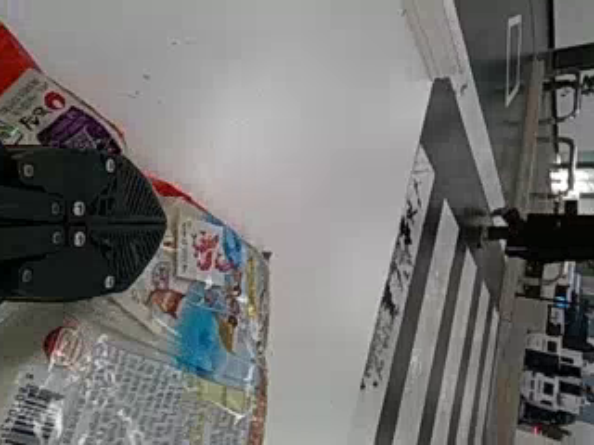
camera depth of the surface at (411, 93): 559 mm
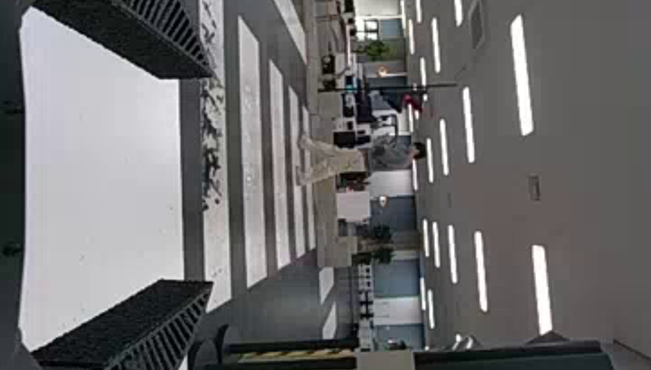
camera depth of the surface at (639, 369): 2182 mm
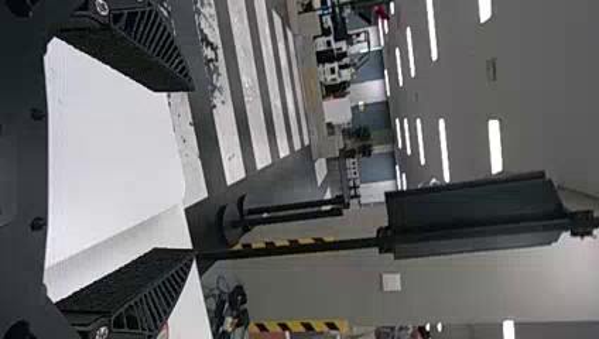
camera depth of the surface at (191, 100): 2082 mm
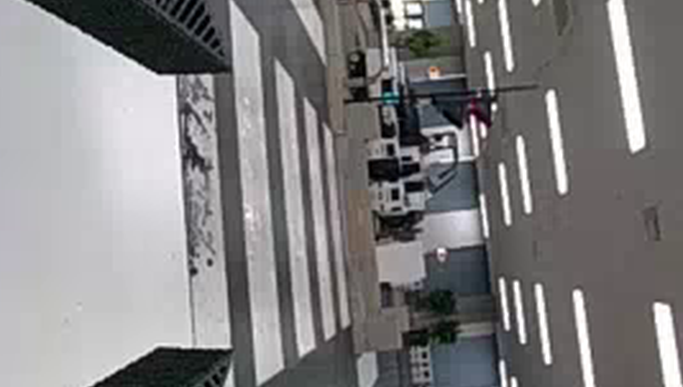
camera depth of the surface at (341, 85): 6833 mm
